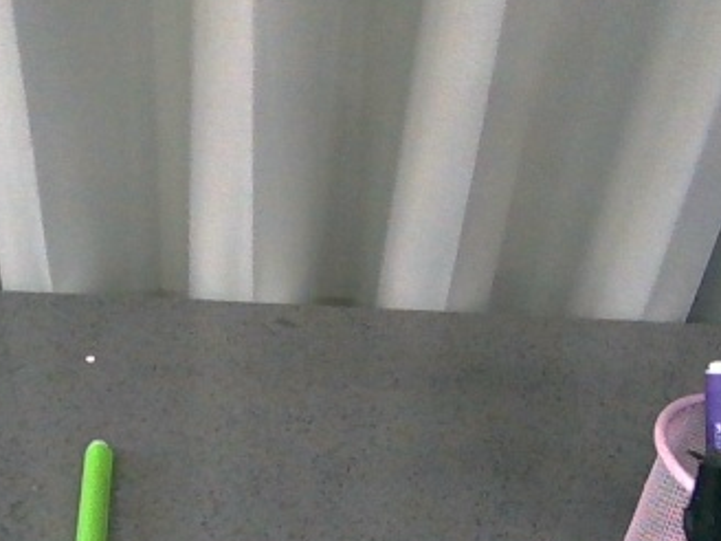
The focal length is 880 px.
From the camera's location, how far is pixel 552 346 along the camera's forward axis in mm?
665

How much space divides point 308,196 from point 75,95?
0.582 ft

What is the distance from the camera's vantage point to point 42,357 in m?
0.57

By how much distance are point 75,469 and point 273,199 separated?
237mm

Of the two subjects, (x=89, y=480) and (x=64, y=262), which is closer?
(x=89, y=480)

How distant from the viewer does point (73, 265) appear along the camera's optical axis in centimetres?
64.3

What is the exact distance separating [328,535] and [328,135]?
285 millimetres

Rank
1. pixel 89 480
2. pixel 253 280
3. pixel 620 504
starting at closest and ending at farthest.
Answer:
pixel 89 480
pixel 620 504
pixel 253 280

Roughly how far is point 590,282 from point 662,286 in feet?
0.18

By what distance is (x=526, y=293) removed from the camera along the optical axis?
28.81 inches

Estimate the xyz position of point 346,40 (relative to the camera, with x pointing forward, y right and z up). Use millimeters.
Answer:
(597, -11, 153)

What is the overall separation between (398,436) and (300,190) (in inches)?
7.55

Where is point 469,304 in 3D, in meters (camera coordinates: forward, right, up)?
(0.698, 0.082, -0.027)

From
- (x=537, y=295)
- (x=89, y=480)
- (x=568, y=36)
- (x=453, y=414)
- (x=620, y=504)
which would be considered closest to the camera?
(x=89, y=480)

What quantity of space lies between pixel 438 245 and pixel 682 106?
18.5cm

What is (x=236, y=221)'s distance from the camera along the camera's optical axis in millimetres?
630

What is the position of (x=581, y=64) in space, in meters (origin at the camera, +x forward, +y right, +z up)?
(0.635, 0.150, 0.142)

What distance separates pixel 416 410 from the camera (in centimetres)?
57.3

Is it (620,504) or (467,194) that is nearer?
(620,504)

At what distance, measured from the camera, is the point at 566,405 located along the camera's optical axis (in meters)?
0.60

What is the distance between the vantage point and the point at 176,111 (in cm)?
61.3

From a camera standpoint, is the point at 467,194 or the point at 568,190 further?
the point at 568,190

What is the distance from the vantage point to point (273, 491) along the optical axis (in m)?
0.49
